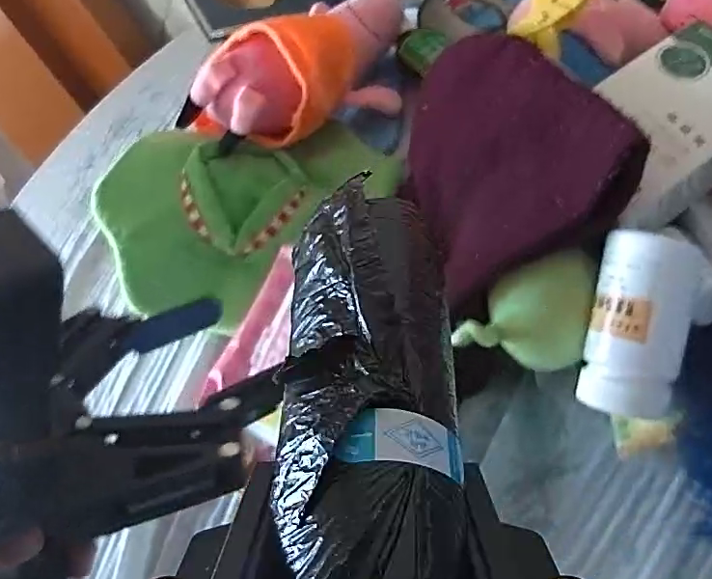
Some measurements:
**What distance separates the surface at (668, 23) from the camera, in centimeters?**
34.3 centimeters

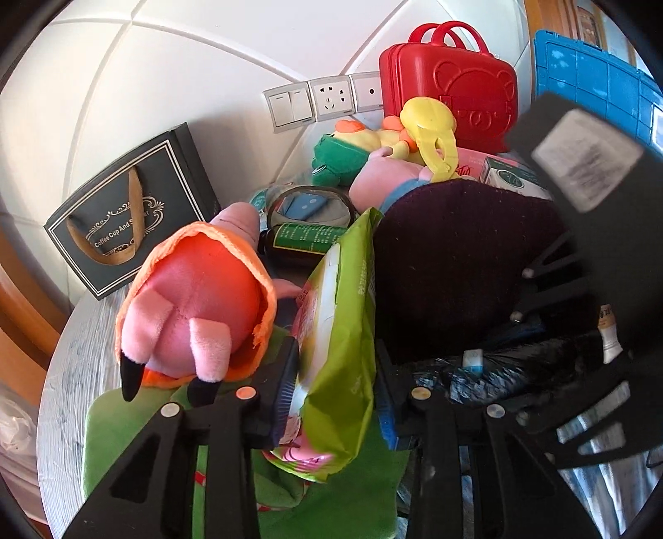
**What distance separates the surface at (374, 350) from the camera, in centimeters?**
10.6 centimeters

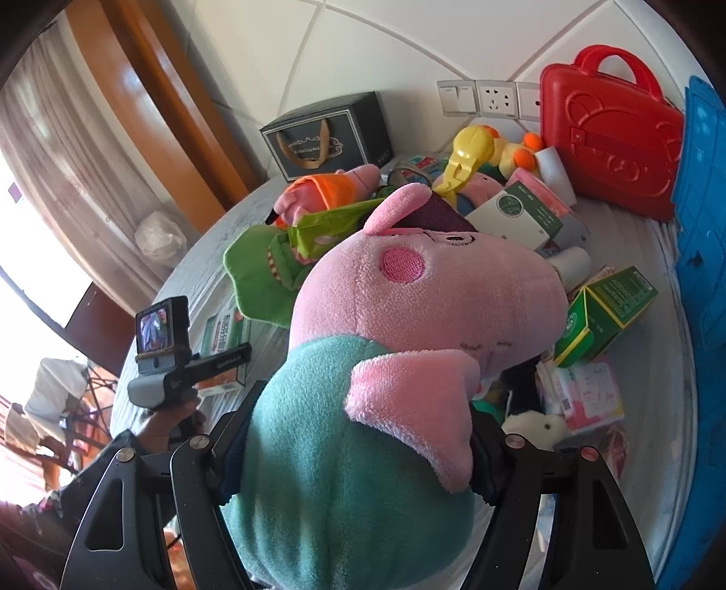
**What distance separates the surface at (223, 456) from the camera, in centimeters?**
7.0 centimeters

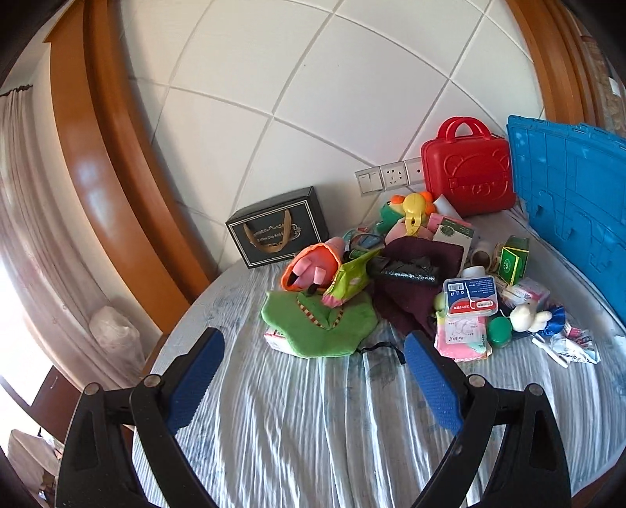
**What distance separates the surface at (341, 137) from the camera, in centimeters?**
65.4 centimeters

